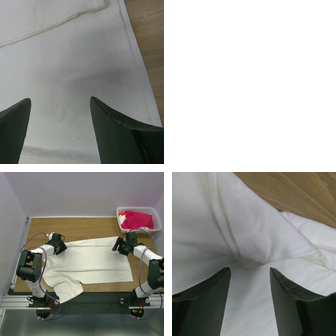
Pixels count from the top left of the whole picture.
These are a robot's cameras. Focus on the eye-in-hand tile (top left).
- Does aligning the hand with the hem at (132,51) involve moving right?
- Yes.
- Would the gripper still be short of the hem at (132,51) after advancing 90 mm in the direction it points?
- No.
